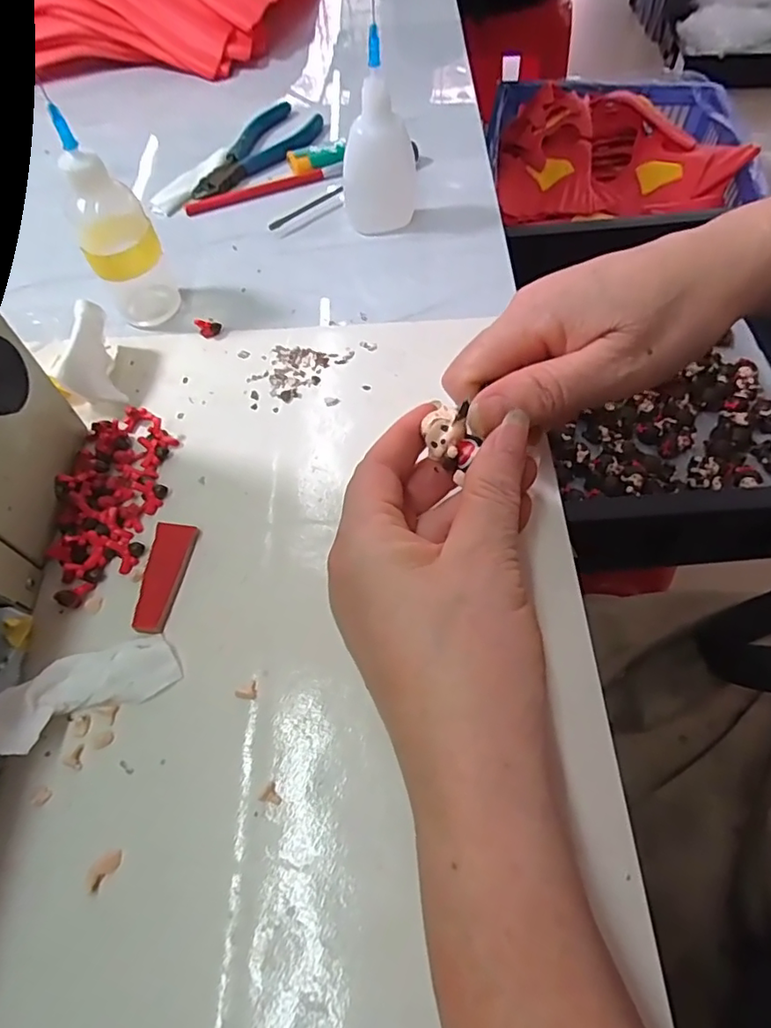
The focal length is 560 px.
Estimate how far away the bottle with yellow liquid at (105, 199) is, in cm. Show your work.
Edge pixels: (46, 97), (160, 325)
Real size ≈ 13.4 cm
Size in the image = √((160 − 46)² + (325 − 97)²) = 255 px
Depth = focal length × real size / size in the image = 560 × 13.4 / 255 = 29.4 cm
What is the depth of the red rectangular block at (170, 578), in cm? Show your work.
Edge pixels: (179, 524), (148, 635)
Real size ≈ 5.0 cm
Size in the image = √((179 − 148)² + (635 − 524)²) = 115 px
Depth = focal length × real size / size in the image = 560 × 5.0 / 115 = 24.3 cm
